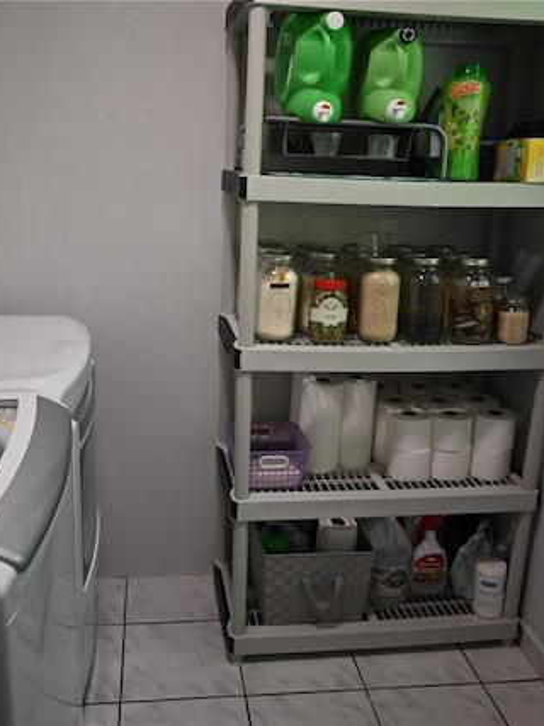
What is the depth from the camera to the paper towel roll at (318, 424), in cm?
202.3
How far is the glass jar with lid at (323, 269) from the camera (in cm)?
194.5
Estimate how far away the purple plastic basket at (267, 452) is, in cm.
195.7
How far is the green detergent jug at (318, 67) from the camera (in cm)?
168.5
